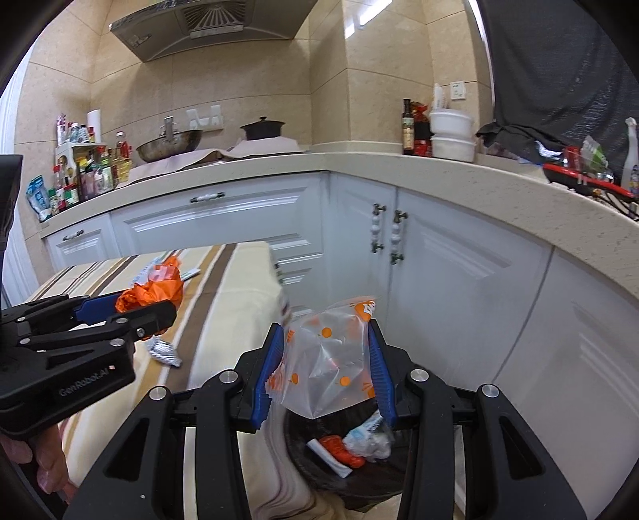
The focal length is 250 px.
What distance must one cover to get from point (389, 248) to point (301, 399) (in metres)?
0.479

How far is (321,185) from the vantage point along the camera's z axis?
823 mm

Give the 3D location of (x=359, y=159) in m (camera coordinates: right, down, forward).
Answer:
(0.088, -0.263, 0.546)

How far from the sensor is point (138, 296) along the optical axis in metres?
0.146

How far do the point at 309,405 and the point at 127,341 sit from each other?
9.3cm

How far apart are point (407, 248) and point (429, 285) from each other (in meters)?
0.095

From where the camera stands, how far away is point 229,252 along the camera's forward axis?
0.478 m

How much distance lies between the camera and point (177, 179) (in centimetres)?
63.6

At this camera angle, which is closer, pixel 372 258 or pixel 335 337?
pixel 335 337

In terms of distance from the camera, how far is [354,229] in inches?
28.05

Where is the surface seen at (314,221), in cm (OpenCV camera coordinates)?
(-3.2, -17.1, 87.9)

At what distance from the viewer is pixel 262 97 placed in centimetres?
105.5

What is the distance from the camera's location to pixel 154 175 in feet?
2.272

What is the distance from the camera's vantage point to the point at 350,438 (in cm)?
35.2

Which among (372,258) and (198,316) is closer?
(198,316)

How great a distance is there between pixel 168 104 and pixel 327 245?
3.755 ft

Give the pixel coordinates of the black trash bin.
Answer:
(319,472)

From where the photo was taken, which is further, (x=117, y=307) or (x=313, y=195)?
(x=313, y=195)
